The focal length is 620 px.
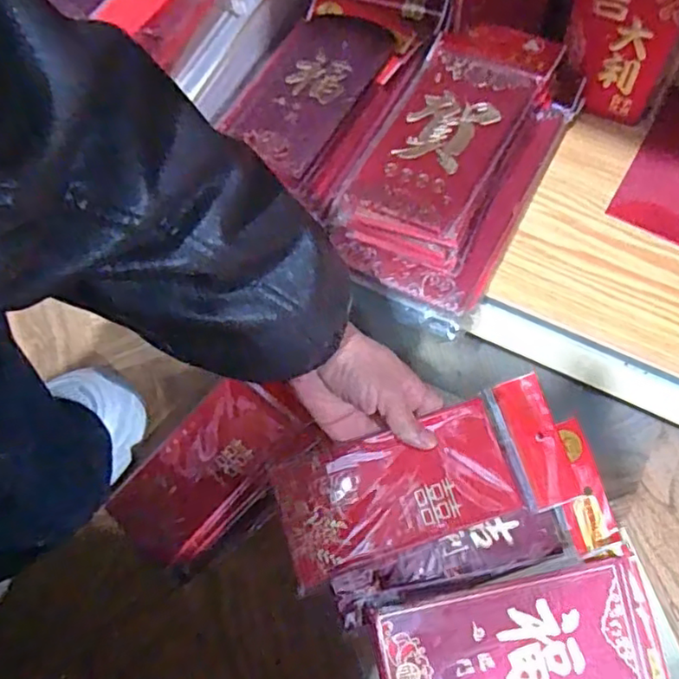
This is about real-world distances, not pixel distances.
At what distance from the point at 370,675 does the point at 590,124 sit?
1.735ft

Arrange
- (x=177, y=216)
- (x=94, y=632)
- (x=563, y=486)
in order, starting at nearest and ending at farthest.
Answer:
(x=177, y=216) → (x=563, y=486) → (x=94, y=632)

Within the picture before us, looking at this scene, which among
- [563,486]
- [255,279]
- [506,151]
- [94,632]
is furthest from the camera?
[94,632]

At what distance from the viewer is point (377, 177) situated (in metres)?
0.493

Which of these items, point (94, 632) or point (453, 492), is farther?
point (94, 632)

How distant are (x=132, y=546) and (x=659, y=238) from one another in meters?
0.537

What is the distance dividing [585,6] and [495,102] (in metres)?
0.111

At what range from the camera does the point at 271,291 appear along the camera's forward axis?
35.8 cm

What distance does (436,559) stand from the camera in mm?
430

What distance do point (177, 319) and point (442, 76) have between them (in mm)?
320

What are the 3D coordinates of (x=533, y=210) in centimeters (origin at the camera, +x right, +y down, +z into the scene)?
(17.2, -11.2, 53.5)

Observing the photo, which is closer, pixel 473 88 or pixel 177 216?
pixel 177 216

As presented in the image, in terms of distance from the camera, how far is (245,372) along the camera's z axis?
0.406 m

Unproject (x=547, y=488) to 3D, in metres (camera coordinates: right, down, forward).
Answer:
(0.150, 0.107, 0.421)

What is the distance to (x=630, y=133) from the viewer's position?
55.1cm

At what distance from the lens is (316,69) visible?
576mm

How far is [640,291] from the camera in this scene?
0.493 m

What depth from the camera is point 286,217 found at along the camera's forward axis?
0.357 meters

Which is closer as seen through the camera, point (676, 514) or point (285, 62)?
point (676, 514)

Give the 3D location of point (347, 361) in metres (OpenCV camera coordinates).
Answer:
(0.008, 0.016, 0.416)

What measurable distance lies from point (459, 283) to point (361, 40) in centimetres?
26.0

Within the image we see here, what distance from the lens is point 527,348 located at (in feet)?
1.678

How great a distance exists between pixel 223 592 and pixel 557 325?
1.222ft
